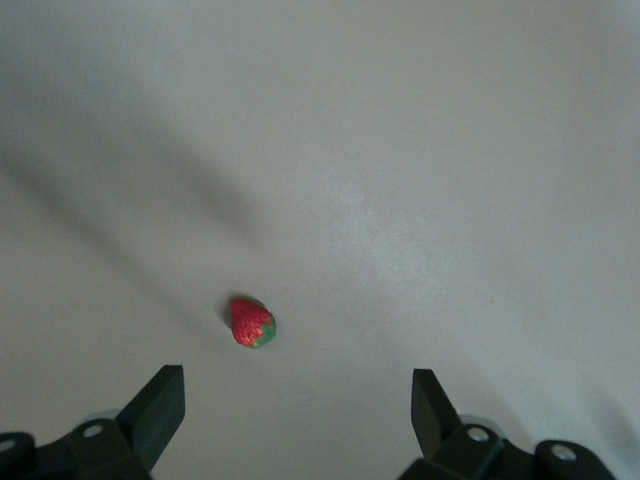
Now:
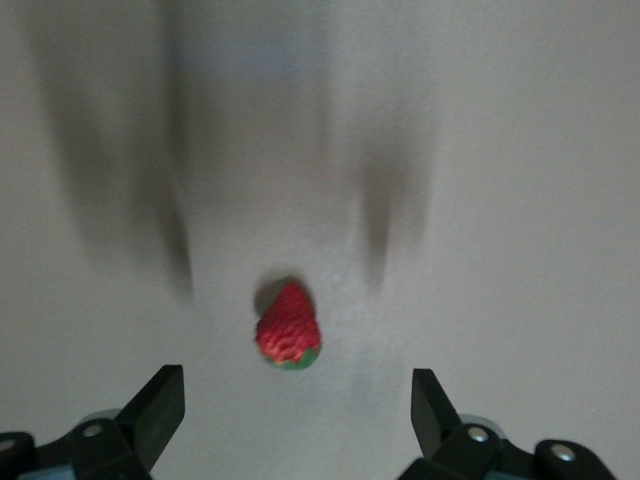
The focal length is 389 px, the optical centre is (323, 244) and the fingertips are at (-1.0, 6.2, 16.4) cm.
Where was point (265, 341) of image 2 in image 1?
[239, 336]
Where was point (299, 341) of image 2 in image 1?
[255, 323]
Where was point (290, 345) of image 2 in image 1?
[253, 329]
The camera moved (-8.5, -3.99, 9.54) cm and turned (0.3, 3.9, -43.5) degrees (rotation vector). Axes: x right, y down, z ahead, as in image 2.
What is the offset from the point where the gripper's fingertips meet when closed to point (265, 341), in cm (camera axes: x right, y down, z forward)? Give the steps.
In image 1: (239, 336)
Lens distortion: small
Without the rotation = (239, 336) rotated by (-0.3, -3.9, 43.5) degrees = (171, 245)
Disparity in y = 245 - 341 = -96 px
Pixels from centre = 245 - 244 = 1 px
Depth = (focal length * move down - pixels from centre * move ahead) / disparity = (389 * (-3.99) - 1 * 9.54) / (-96) = (-1552.11 - 9.54) / (-96) = -1561.65 / (-96) = 16.3 cm
Right of the camera = (x - centre x) * depth / focal length = (265 - 323) * 16.3 / 389 = -2.4 cm
Down from the camera = (y - centre y) * depth / focal length = (341 - 244) * 16.3 / 389 = 4.1 cm
Offset = (right, down, depth) - fingertips = (-2.4, 4.1, 16.3) - (-1.0, 6.2, 16.4) = (-1.4, -2.1, -0.1) cm
Between the fingers? no
